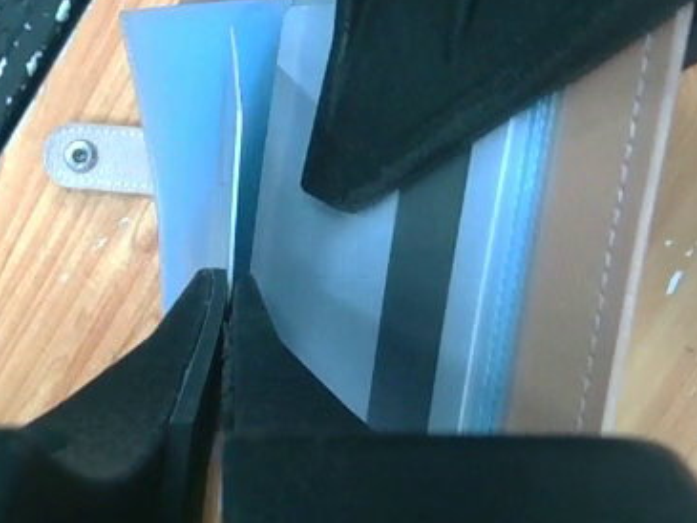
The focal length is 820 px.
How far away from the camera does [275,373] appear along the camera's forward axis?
0.096 m

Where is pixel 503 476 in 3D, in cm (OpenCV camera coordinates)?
(0.6, 0.8, 3.4)

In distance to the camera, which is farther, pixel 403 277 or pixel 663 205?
pixel 663 205

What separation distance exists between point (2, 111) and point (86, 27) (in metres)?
0.040

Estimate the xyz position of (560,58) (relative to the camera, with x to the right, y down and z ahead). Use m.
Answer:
(0.027, -0.027, 0.108)

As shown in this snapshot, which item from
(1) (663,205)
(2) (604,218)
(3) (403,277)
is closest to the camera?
(2) (604,218)

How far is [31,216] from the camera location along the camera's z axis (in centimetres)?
26.6

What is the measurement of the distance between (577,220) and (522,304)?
0.015 meters

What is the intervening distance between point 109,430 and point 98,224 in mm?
203

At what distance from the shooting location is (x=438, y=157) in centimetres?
12.7

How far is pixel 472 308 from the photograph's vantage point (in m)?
0.127

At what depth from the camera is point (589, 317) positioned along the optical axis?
11.8 centimetres

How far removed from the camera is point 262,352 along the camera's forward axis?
0.103 meters

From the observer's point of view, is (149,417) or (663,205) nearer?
(149,417)

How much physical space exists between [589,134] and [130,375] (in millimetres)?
69

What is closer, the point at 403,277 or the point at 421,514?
the point at 421,514

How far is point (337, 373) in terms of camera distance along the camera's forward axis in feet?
0.475

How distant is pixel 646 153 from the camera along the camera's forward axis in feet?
0.365

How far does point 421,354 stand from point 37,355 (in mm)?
185

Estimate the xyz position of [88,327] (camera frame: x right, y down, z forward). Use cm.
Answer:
(-8.9, 2.2, 27.4)

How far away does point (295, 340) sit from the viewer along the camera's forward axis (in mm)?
151

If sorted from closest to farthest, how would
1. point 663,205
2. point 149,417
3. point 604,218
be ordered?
1. point 149,417
2. point 604,218
3. point 663,205

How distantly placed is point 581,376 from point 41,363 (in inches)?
8.24
